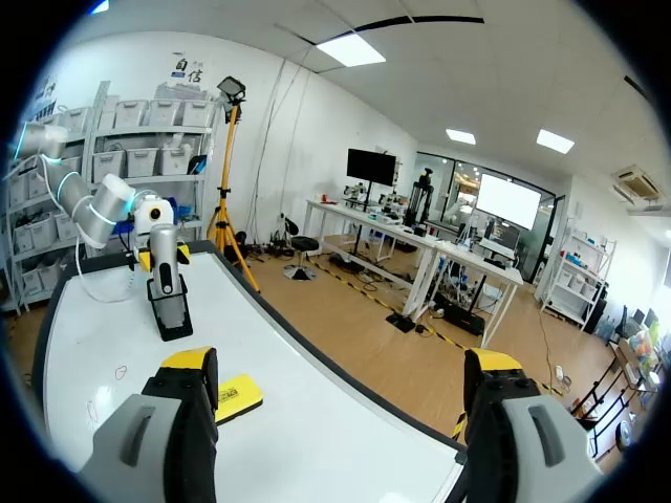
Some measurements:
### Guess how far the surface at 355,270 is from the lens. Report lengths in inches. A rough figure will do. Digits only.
109

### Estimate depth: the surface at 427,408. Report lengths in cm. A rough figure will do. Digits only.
102

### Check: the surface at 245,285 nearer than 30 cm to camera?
No.

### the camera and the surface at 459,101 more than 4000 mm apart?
No.

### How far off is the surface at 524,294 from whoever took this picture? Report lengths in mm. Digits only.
3174

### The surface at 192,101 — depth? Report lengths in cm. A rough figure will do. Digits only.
115

